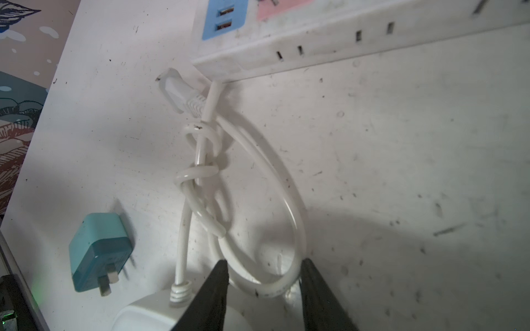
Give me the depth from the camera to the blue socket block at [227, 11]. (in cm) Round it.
Approximately 12 centimeters.
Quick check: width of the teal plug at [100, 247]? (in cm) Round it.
Approximately 5 centimeters.
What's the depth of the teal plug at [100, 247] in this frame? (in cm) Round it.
Approximately 14 centimeters.
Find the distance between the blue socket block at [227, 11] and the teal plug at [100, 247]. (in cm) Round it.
Approximately 18 centimeters.
